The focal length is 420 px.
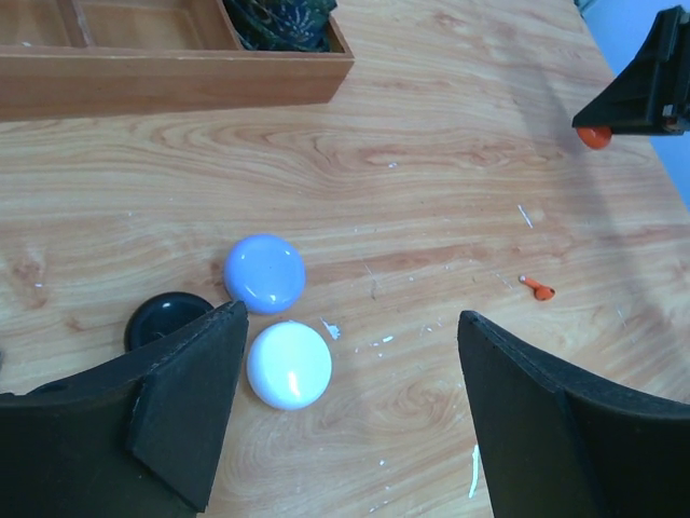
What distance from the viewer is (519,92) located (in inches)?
20.15

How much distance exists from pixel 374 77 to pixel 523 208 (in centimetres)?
19.6

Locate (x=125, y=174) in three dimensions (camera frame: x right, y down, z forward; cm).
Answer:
(-13.6, -5.3, 25.1)

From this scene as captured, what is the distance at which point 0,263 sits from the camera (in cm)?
20.6

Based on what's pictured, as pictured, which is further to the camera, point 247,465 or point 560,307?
point 560,307

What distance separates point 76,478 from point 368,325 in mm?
232

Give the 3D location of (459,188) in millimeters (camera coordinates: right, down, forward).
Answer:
(100, -69, 391)

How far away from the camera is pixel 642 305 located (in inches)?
18.15

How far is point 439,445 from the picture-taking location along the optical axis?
28.1 cm

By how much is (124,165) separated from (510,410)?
252 millimetres

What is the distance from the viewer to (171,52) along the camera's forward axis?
9.47 inches

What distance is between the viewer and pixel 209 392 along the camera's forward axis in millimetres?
114

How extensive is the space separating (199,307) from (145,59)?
0.141 m

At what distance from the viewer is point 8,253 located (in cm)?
20.9

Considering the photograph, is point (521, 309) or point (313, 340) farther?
point (521, 309)

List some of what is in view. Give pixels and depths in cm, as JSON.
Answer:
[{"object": "orange-red earbud", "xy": [537, 288], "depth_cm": 38.1}, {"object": "white puck", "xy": [290, 365], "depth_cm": 23.3}, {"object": "lavender puck", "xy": [263, 274], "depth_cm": 24.7}, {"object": "black puck", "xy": [166, 321], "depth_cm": 21.3}]

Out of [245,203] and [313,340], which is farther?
[245,203]

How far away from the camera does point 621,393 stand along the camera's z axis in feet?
0.251
